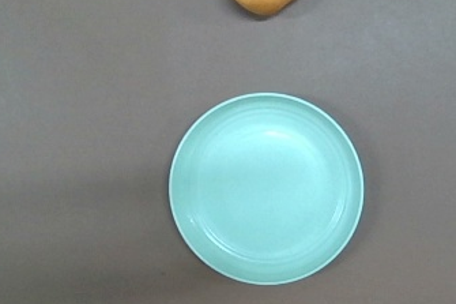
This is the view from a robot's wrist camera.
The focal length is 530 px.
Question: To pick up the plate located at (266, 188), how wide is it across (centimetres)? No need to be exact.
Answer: 20 centimetres

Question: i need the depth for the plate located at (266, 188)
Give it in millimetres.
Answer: 546 millimetres

